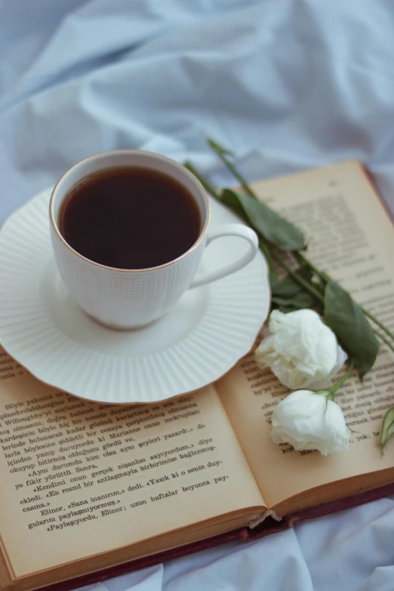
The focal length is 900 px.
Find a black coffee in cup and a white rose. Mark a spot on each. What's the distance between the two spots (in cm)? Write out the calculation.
Black coffee in cup: at (129, 218), depth ≈ 48.3 cm
White rose: at (300, 350), depth ≈ 47.3 cm
Gap in the image plane ≈ 11.4 cm
Depth gap = 48.3 - 47.3 = 1.0 cm
Straight-line distance = √(gap in the image plane² + depth gap²) = √(11.4² + 1.0²) = 11.4 cm
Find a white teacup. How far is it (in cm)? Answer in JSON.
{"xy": [138, 284], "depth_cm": 44.5}
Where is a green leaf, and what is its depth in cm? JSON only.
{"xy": [350, 327], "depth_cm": 50.9}
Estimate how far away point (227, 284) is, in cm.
51.5
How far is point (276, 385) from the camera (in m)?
0.496
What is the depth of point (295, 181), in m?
0.586
